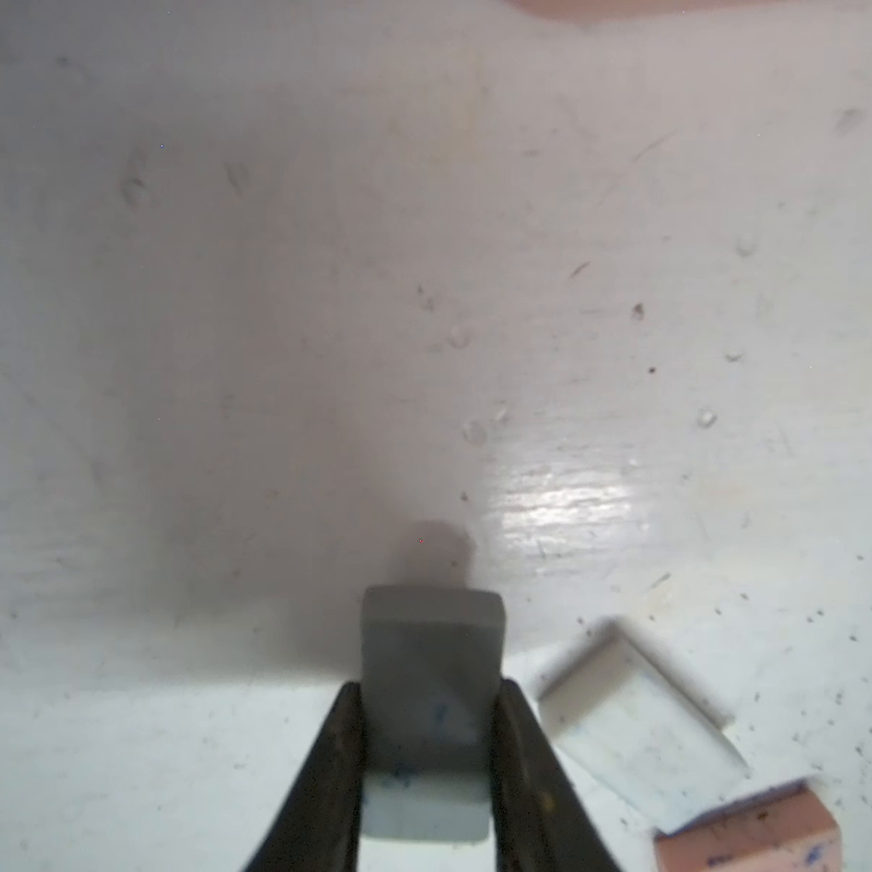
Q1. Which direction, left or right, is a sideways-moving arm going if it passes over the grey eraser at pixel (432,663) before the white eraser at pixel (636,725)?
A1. right

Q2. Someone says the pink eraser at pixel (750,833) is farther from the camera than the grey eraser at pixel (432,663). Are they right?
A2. yes

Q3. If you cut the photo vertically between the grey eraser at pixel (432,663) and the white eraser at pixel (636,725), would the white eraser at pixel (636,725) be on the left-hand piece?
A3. no

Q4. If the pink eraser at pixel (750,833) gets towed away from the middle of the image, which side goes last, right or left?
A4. left

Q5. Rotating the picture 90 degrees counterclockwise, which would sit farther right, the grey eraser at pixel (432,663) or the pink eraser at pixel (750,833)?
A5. the pink eraser

